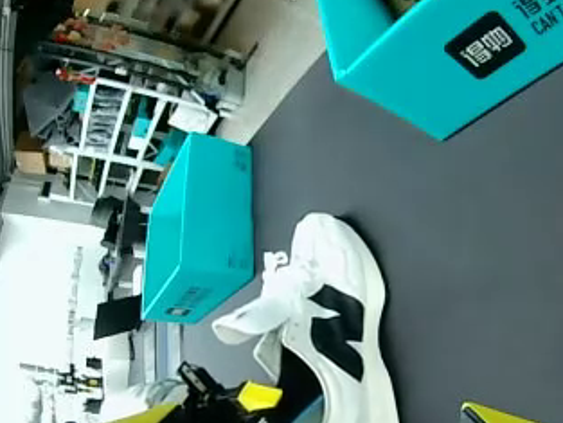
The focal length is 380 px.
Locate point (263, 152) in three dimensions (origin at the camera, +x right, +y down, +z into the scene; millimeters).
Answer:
(-37, -120, 759)

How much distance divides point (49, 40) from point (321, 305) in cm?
345.8

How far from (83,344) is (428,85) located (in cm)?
438.0

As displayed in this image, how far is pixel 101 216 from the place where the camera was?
4.525 m

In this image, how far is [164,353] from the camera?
4.096 feet

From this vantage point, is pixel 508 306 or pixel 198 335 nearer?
pixel 508 306

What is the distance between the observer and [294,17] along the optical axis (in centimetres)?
299.1

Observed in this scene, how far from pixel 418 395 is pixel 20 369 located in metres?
1.829

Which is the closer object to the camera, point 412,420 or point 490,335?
point 490,335

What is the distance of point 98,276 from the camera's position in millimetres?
4330

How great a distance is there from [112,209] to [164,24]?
2.788m

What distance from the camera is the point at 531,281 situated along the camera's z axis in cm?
24.8

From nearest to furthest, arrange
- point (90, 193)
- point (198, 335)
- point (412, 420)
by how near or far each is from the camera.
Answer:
point (412, 420) < point (198, 335) < point (90, 193)

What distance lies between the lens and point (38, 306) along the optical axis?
12.511 feet

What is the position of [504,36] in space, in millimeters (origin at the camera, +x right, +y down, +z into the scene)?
(170, -149, 242)

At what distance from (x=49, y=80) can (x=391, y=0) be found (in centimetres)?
356.1

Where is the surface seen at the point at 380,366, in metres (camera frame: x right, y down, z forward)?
(0.099, 0.155, 0.350)

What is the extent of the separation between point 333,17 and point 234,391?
401 millimetres

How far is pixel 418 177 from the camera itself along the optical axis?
386mm

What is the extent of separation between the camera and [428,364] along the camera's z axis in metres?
0.316

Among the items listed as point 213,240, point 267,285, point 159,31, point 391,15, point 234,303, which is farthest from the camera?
point 159,31

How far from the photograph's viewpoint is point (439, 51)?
0.870 feet

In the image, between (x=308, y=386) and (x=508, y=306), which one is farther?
(x=308, y=386)
